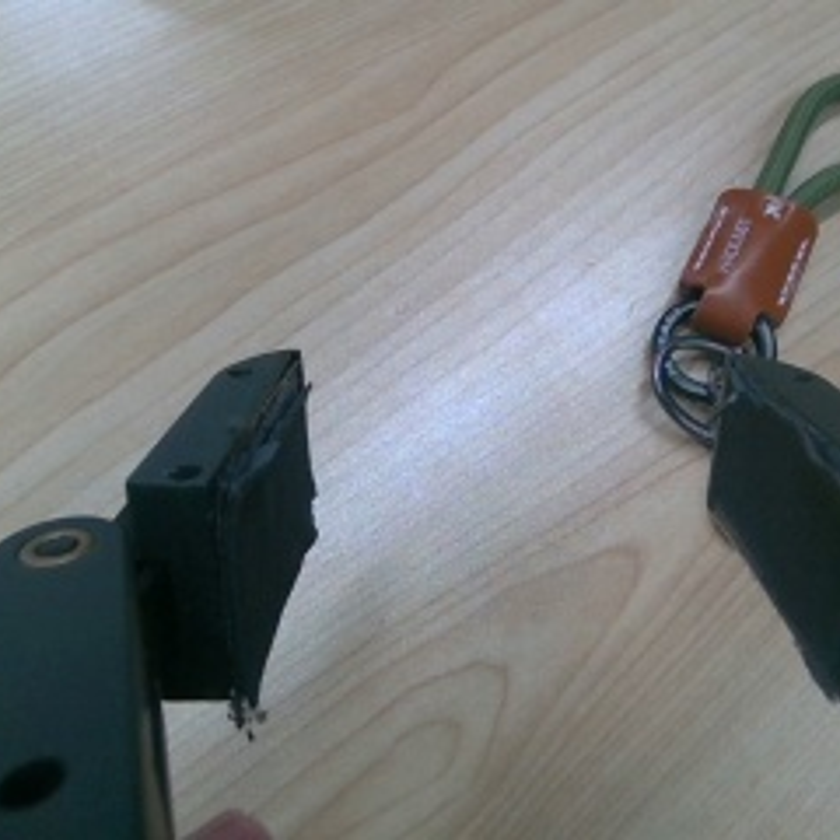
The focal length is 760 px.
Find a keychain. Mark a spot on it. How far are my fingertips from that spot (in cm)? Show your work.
Where the fingertips would meet: pixel (499, 387), depth ≈ 10.8 cm
Keychain: pixel (750, 253), depth ≈ 17.8 cm
Forward = object depth - fingertip depth = 17.8 - 10.8 = 7.0 cm
Right of the fingertips ≈ 6.2 cm
Down from the fingertips ≈ -3.5 cm
Distance = sqrt(forward^2 + right^2 + down^2) = sqrt(7.0^2 + 6.2^2 + (-3.5)^2) = 10.0 cm
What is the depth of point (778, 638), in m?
0.155
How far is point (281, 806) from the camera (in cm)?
13.7
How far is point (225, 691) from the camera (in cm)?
8.1
